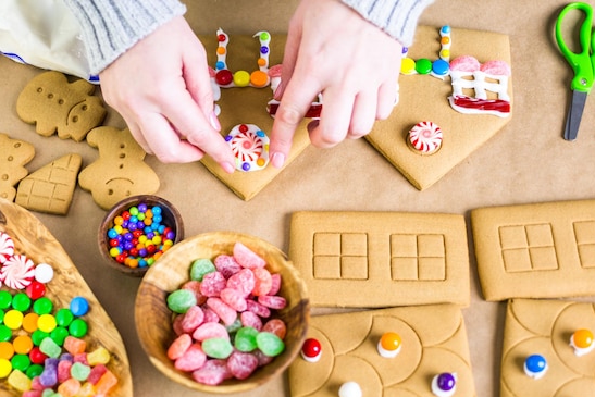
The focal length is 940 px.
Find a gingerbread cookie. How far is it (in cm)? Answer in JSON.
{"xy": [381, 258], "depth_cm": 61.5}
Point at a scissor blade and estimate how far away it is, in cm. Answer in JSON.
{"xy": [574, 114], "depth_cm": 65.5}
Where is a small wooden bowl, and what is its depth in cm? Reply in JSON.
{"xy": [178, 275], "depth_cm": 57.7}
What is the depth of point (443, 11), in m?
0.698
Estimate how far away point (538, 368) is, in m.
0.579
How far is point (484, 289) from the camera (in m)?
0.612
